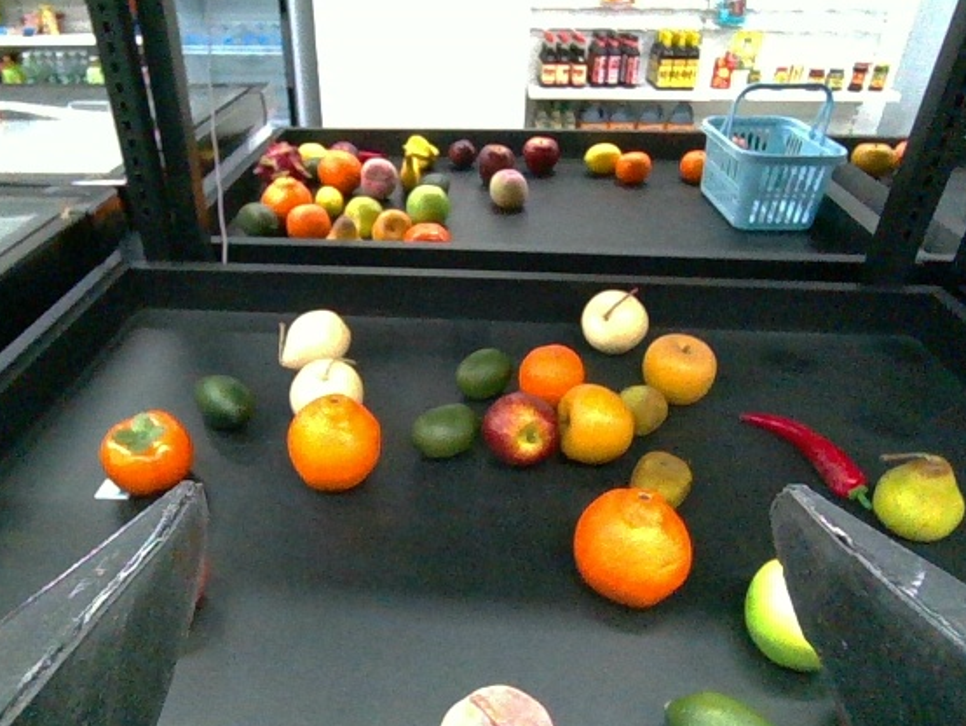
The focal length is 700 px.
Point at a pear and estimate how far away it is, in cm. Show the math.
Position in the image: (921, 494)
Opposite edges: (903, 463), (932, 541)
Apparent span = √((932 − 903)² + (541 − 463)²) = 83 px
Actual span ≈ 7.6 cm
Distance = focal length × actual span ÷ apparent span = 700 × 7.6 ÷ 83 = 64.1 cm
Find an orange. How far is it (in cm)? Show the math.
Position in the image: (630, 545)
Opposite edges: (589, 504), (675, 590)
Apparent span = √((675 − 589)² + (590 − 504)²) = 122 px
Actual span ≈ 10.0 cm
Distance = focal length × actual span ÷ apparent span = 700 × 10.0 ÷ 122 = 57.4 cm
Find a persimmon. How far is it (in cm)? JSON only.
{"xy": [147, 452], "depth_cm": 70.2}
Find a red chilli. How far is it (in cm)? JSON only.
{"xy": [830, 465], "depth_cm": 74.1}
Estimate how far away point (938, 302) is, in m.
0.976
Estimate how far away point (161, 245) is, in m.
1.082
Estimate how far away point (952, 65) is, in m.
0.897
